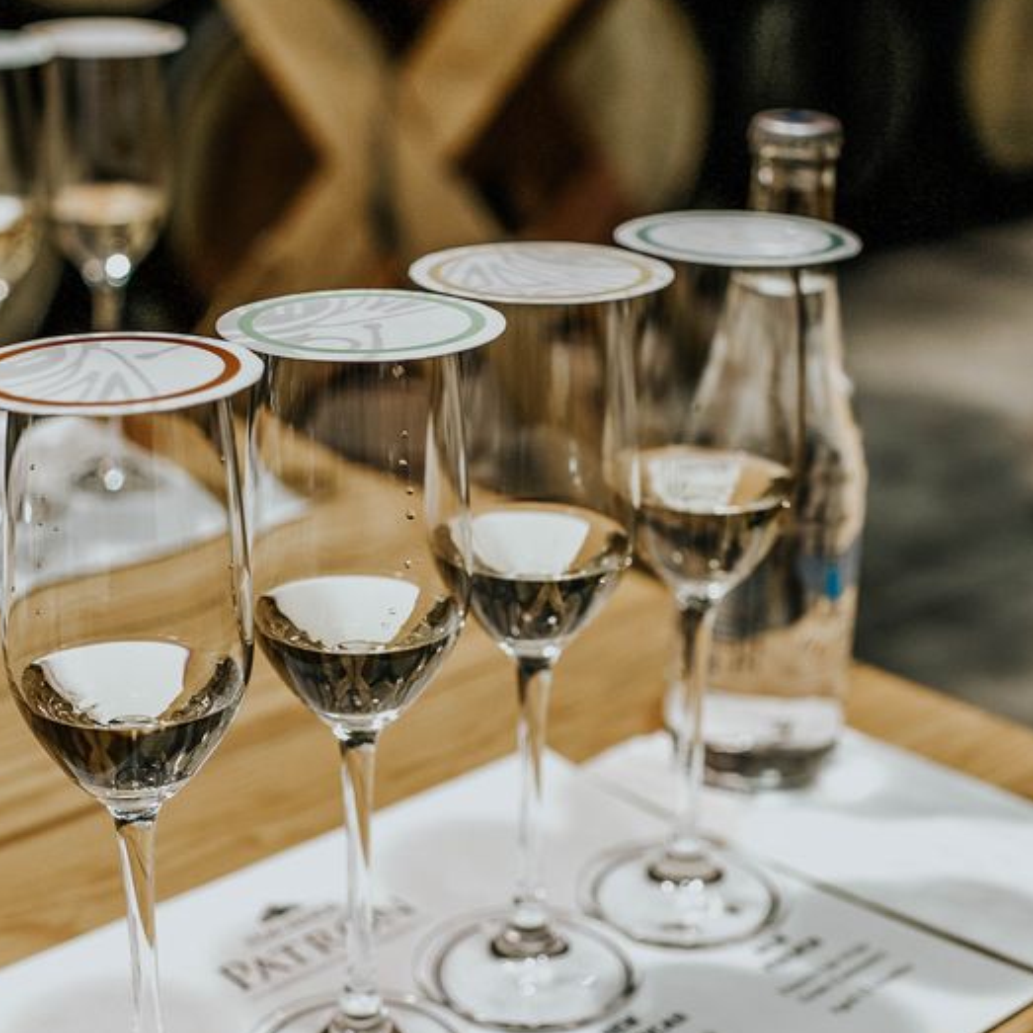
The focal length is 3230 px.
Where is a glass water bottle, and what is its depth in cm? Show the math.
Position in the image: (824, 514)
Endpoints: (785, 783), (810, 115)
Size in pixels = √((810 - 785)² + (783 - 115)²) = 668 px
Actual size ≈ 21.6 cm
Depth = focal length × actual size / size in pixels = 3230 × 21.6 / 668 = 104.4 cm
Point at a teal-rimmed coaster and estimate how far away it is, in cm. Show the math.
Position in the image: (362, 324)
Endpoints: (218, 324), (506, 324)
Size in pixels = 506 - 218 = 288 px
Actual size ≈ 7.1 cm
Depth = focal length × actual size / size in pixels = 3230 × 7.1 / 288 = 79.6 cm
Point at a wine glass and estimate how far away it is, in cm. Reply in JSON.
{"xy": [131, 721], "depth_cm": 76.4}
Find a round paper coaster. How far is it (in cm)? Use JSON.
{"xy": [107, 376], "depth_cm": 76.1}
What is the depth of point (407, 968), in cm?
91.0
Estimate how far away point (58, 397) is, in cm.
74.4
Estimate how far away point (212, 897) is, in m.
0.956
